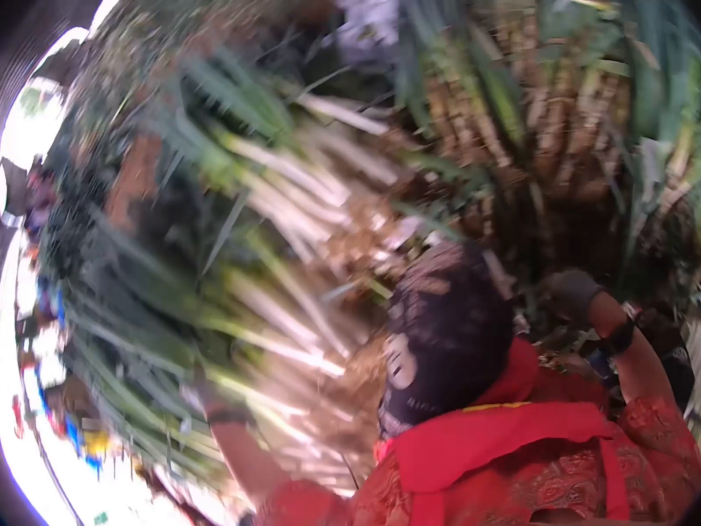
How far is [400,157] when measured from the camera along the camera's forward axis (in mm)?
625

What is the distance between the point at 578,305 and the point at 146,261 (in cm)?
97.0

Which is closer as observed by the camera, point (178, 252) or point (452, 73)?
point (452, 73)

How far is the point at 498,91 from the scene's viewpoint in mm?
439

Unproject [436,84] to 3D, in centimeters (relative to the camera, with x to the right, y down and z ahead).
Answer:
(21.0, -45.0, 54.3)

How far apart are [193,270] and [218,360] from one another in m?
0.24

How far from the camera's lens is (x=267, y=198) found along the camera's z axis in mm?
659

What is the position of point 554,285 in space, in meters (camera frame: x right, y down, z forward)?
(0.342, 0.039, 0.356)

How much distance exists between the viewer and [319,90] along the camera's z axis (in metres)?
0.70

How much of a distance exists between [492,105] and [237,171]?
625 mm

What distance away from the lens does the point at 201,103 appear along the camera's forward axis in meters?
0.58

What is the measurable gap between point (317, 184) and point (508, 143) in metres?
0.43

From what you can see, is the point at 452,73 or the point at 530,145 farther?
the point at 452,73

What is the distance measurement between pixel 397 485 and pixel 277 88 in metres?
0.81

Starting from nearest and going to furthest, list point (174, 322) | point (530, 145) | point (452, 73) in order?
1. point (530, 145)
2. point (452, 73)
3. point (174, 322)

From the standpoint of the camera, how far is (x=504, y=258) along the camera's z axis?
537 mm

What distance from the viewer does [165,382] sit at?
55.0 centimetres

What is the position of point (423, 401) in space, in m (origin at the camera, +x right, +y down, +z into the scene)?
(0.090, 0.174, 0.297)

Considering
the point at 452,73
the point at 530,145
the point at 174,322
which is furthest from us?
the point at 174,322

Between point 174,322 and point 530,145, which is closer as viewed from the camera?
point 530,145

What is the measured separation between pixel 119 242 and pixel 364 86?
913mm

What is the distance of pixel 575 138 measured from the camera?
33.2cm

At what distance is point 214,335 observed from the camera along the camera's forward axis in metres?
0.61
